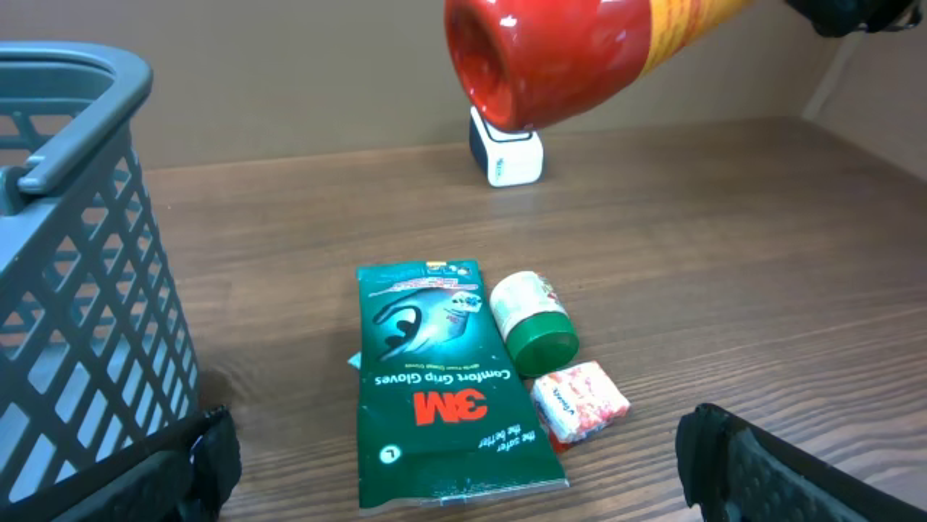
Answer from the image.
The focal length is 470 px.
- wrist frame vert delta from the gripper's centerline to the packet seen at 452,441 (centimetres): down: 19.3
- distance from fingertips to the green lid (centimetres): 33.5
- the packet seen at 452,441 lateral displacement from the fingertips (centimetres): left: 0.9
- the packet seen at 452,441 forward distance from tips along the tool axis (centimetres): 17.8
